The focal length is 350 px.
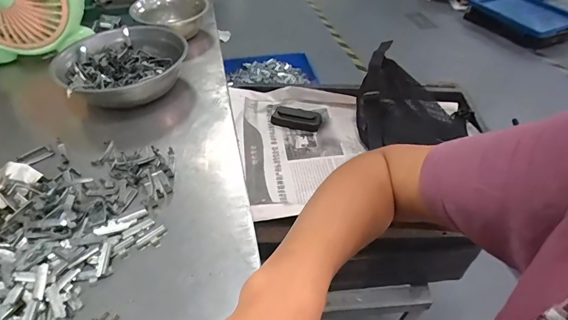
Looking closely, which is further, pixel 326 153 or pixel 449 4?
pixel 449 4

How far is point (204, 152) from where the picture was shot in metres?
0.468

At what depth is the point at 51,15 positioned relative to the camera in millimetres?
583

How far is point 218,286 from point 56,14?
545 millimetres

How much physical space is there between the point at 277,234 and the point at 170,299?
26.9 centimetres

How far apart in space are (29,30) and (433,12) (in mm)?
2432

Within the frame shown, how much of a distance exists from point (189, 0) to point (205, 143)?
36.8cm

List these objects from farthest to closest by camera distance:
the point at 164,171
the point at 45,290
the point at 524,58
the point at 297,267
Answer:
the point at 524,58 > the point at 164,171 > the point at 45,290 > the point at 297,267

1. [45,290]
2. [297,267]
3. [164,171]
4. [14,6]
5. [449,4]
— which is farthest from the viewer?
[449,4]

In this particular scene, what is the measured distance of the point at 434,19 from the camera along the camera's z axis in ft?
7.658

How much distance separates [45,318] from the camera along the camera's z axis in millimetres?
309

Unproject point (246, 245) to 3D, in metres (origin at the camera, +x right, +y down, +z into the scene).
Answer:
(-0.040, 0.090, 0.364)

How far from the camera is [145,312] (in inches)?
12.57

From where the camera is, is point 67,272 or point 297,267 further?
point 67,272

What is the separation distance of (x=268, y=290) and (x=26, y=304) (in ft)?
0.837

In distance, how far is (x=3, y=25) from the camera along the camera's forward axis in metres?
0.581

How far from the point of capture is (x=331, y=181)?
1.005 ft

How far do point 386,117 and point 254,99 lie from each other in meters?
0.284

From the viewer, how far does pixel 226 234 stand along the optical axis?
374 millimetres

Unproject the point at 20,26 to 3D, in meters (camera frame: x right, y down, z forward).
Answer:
(-0.444, -0.225, 0.585)

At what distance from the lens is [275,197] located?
1.927 ft

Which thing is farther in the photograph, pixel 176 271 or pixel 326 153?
pixel 326 153

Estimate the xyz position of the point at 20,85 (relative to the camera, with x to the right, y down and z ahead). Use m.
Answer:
(-0.512, -0.145, 0.676)
